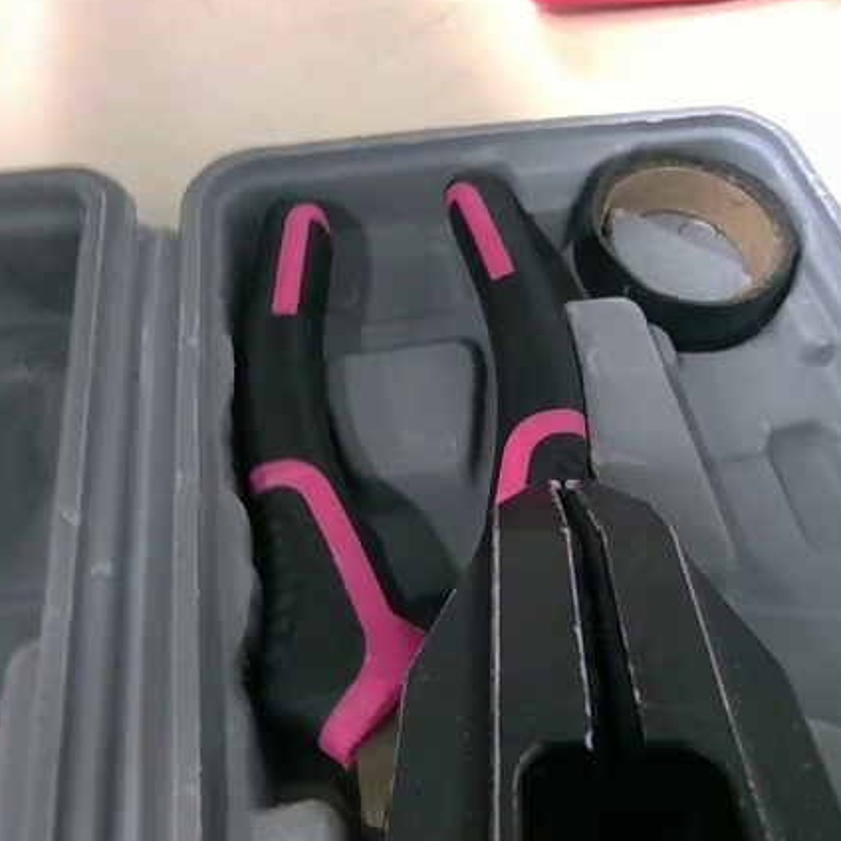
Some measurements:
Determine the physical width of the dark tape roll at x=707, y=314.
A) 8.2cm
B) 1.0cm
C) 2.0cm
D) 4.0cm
D)
